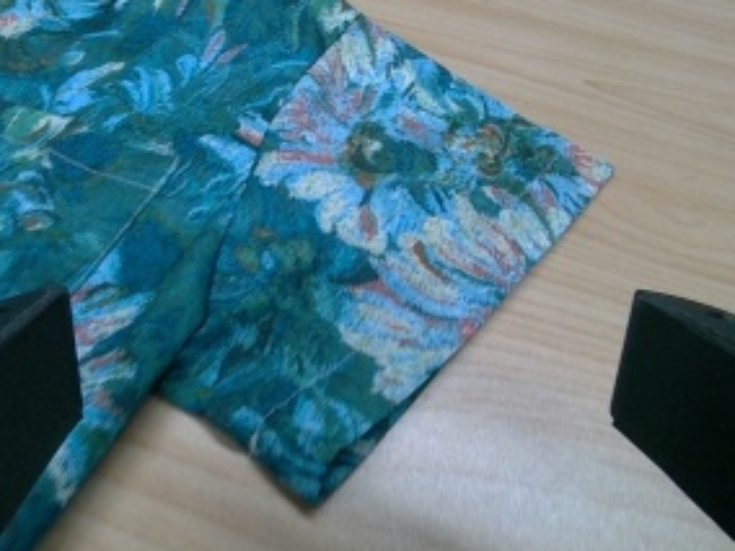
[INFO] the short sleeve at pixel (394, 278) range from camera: 16.9 cm
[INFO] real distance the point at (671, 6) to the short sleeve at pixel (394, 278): 21.8 cm
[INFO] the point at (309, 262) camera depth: 16.3 cm
